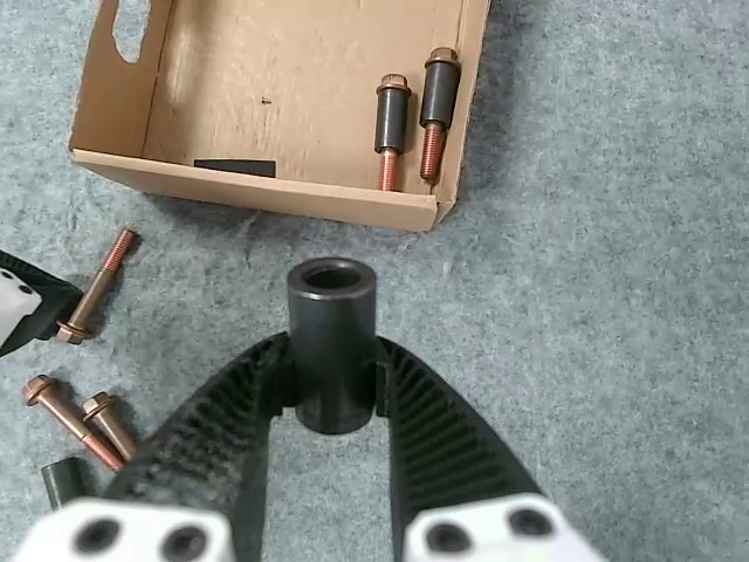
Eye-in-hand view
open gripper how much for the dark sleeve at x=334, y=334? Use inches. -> 0.8 in
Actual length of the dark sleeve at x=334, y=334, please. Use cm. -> 4.4 cm
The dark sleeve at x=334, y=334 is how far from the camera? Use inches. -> 4.7 in
